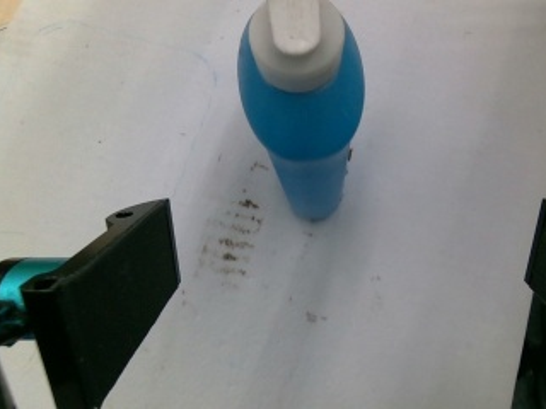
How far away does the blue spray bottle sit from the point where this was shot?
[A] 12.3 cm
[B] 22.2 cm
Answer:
A
